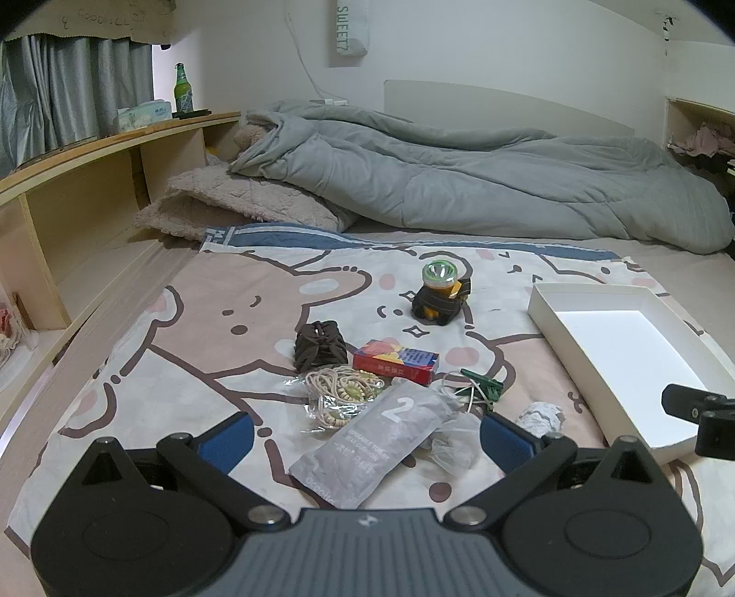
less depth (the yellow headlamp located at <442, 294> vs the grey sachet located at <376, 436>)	the grey sachet
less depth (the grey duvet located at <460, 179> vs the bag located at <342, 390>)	the bag
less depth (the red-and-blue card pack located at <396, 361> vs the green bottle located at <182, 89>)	the red-and-blue card pack
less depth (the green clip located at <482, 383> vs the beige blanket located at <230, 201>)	the green clip
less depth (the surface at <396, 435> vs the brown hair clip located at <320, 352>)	the surface at <396, 435>
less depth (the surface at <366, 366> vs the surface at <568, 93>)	the surface at <366, 366>
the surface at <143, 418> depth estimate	30.6 cm
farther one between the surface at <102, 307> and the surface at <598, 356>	the surface at <102, 307>
